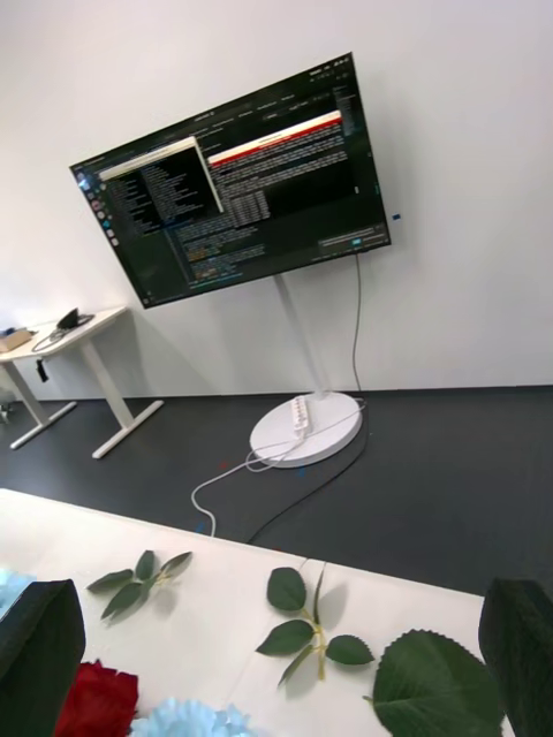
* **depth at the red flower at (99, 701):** 39.4 cm.
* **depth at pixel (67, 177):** 240.4 cm.
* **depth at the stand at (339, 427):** 202.8 cm.
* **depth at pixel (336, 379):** 232.0 cm.
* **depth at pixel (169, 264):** 190.8 cm.
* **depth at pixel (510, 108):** 144.6 cm.
